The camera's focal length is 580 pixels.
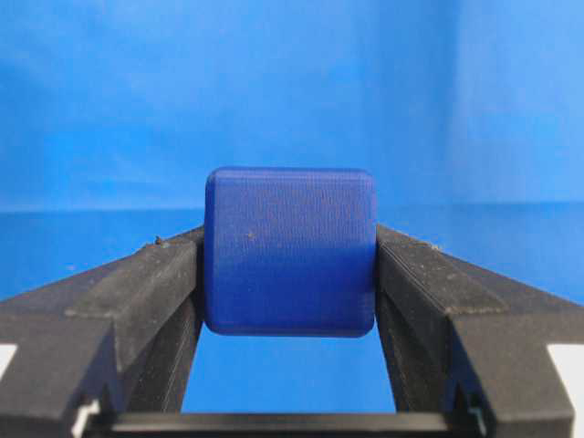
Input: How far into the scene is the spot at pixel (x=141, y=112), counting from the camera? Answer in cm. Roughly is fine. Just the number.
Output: 40
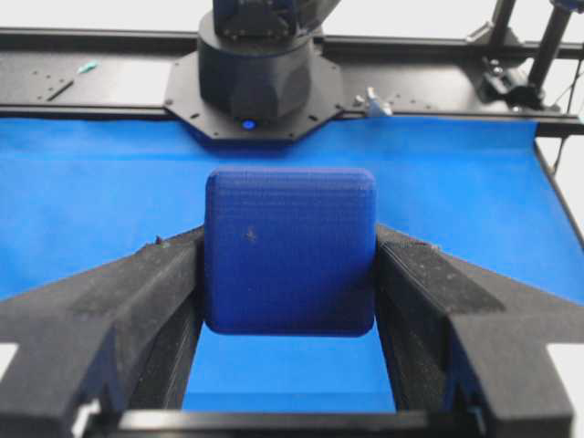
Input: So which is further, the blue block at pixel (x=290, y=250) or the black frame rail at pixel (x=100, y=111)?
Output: black frame rail
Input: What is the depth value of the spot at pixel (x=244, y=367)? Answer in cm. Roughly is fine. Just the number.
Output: 44
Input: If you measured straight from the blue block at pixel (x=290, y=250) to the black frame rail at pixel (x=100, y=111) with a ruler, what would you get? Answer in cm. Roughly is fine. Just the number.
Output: 54
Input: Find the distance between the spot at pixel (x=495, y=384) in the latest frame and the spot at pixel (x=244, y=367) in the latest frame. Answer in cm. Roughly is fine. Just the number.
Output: 37
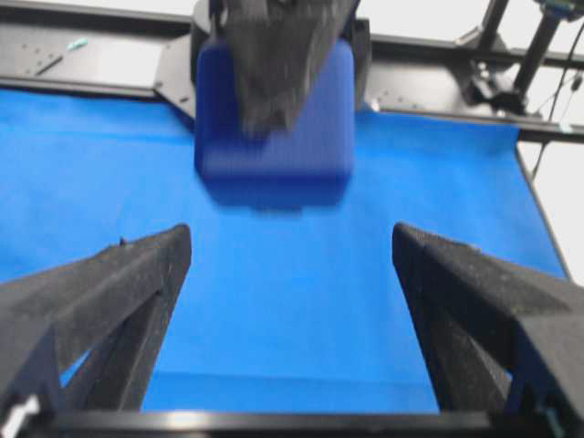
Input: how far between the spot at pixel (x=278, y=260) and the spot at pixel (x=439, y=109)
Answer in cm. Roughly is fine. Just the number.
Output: 31
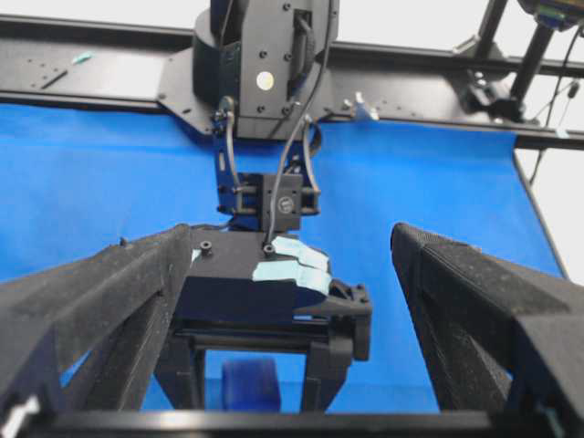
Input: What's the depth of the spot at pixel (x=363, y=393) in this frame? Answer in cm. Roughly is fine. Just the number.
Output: 45
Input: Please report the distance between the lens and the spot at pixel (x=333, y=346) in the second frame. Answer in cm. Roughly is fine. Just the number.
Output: 46
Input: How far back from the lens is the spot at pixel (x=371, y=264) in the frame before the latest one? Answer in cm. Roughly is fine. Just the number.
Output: 52
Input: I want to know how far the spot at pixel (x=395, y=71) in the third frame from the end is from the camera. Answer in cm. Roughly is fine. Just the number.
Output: 73
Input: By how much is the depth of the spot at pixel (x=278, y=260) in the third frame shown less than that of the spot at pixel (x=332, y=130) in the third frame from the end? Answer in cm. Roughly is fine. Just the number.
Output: 11
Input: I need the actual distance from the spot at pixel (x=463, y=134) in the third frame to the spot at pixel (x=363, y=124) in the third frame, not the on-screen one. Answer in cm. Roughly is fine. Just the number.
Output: 11
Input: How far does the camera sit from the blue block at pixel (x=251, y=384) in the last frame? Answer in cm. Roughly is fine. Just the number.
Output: 36
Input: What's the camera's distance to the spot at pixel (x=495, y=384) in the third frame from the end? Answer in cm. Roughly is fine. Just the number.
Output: 9
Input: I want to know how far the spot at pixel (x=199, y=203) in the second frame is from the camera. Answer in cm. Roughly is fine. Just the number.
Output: 56
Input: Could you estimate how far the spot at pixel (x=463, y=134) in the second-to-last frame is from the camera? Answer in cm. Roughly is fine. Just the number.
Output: 64
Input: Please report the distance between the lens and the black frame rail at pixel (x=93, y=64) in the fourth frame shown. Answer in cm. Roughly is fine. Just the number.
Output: 72
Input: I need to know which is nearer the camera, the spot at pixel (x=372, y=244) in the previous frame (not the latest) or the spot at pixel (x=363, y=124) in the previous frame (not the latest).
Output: spot at pixel (x=372, y=244) in the previous frame (not the latest)
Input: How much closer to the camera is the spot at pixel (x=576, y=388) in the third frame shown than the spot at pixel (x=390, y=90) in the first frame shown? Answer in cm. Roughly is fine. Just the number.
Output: 33
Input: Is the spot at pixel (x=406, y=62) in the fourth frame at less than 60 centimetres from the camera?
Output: no
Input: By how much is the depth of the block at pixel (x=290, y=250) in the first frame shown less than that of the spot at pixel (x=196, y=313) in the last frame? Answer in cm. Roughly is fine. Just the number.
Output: 13
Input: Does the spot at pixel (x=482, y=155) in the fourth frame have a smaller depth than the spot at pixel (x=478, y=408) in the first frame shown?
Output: no
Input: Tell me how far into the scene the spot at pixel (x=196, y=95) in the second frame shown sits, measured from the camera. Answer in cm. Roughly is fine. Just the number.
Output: 64
